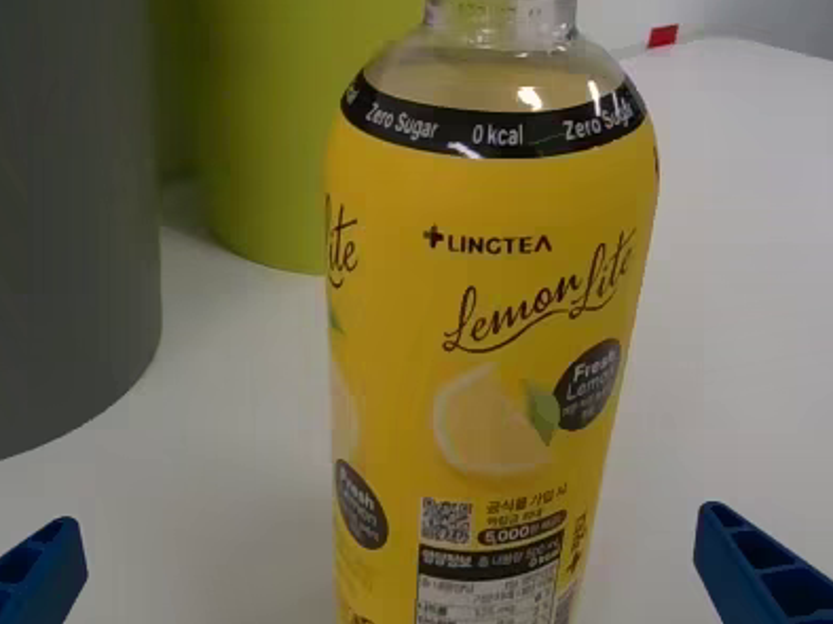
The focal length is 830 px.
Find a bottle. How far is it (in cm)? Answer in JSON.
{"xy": [489, 216], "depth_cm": 13.1}
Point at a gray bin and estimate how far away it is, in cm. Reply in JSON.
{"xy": [28, 267], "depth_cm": 27.6}
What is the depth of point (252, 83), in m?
0.369
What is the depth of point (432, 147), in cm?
13.1
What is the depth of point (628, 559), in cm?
26.8
